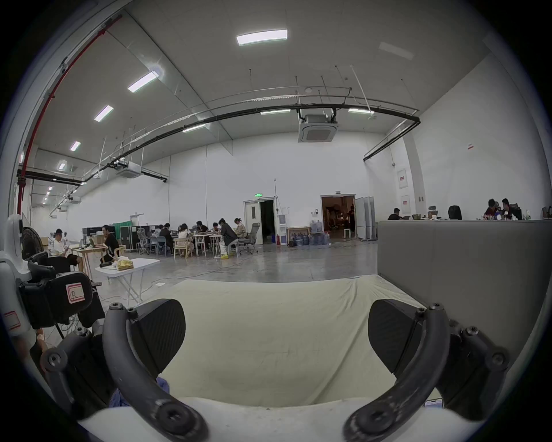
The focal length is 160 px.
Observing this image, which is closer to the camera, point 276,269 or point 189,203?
point 276,269

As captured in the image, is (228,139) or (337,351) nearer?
(337,351)

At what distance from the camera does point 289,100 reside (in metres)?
4.76

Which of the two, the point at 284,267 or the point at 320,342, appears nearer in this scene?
the point at 320,342

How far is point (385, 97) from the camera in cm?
385.8

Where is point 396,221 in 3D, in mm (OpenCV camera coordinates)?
(920, 3, 1033)

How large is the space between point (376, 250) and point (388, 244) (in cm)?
399.3

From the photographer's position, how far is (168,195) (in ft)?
25.64

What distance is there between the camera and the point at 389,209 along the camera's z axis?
677.9 cm

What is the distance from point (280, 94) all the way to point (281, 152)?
3049 mm

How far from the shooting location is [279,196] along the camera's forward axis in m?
7.33

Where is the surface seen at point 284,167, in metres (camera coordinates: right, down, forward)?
(0.408, -2.516, 7.315)

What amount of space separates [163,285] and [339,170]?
7775 millimetres

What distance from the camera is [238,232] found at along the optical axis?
5936mm

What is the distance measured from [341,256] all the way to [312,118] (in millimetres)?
3726

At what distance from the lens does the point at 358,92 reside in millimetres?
3926

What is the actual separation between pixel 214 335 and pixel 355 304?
2.852ft

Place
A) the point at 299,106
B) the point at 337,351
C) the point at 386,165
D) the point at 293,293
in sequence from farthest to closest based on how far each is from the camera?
the point at 386,165, the point at 299,106, the point at 293,293, the point at 337,351

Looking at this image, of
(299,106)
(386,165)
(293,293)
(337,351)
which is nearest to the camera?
(337,351)

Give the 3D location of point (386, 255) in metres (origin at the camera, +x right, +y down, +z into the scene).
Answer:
(0.931, 0.292, 1.155)

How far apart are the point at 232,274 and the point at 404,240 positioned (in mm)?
3214

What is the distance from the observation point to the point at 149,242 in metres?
5.76

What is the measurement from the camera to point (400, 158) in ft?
19.80
